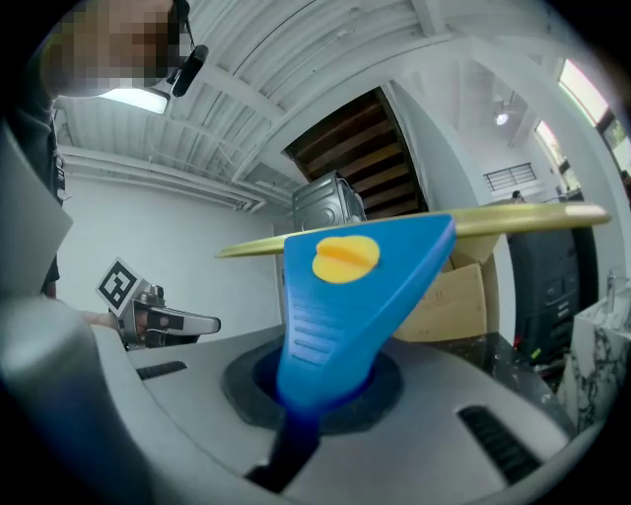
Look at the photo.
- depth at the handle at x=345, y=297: 65mm
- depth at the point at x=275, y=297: 2606mm
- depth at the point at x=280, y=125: 1186mm
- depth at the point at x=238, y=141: 1457mm
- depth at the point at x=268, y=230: 2820mm
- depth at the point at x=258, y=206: 2393mm
